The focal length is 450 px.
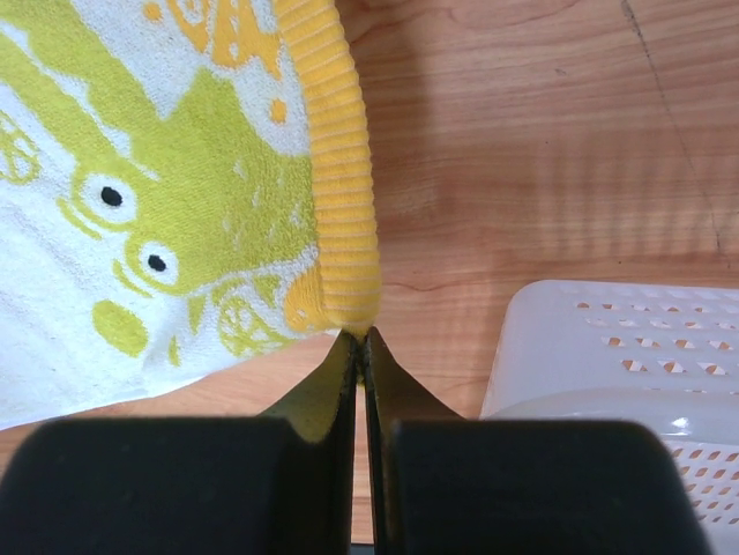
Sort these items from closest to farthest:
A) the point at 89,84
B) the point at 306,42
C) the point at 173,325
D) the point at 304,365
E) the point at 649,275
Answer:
the point at 306,42 → the point at 89,84 → the point at 649,275 → the point at 173,325 → the point at 304,365

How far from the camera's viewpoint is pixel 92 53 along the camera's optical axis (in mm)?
156

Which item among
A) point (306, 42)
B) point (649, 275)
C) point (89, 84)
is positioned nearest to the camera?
point (306, 42)

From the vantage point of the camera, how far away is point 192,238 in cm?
19.1

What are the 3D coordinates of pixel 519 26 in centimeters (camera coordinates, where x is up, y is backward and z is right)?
(8.2, -14.5, 5.1)

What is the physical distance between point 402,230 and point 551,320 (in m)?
0.070

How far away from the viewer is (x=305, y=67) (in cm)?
14.2

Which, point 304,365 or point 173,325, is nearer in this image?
point 173,325

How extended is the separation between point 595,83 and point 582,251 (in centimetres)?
6.8

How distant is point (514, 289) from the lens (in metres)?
0.204

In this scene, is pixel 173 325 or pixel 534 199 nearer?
pixel 534 199

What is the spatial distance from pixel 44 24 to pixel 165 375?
16.9cm

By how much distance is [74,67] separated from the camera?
15.9 cm

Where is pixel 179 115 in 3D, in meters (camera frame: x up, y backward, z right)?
(0.059, -0.164, -0.068)

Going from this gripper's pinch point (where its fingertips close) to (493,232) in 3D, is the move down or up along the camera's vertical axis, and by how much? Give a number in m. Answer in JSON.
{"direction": "up", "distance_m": 0.038}

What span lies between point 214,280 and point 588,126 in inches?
6.43

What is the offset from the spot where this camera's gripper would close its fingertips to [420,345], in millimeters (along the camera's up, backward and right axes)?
(-15, -79, 30)

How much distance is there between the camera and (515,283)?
0.202 meters

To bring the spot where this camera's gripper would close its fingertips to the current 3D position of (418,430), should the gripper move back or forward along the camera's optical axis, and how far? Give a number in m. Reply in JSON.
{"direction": "back", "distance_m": 0.115}

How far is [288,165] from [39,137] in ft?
0.339

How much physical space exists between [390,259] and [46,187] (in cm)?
15.1

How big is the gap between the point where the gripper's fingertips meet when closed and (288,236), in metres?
0.053

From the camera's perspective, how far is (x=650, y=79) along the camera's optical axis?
0.493 ft

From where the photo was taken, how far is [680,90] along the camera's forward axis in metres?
0.151

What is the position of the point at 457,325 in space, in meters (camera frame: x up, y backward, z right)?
(-0.024, -0.218, 0.045)

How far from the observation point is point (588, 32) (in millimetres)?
144

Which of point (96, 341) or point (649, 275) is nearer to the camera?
point (649, 275)
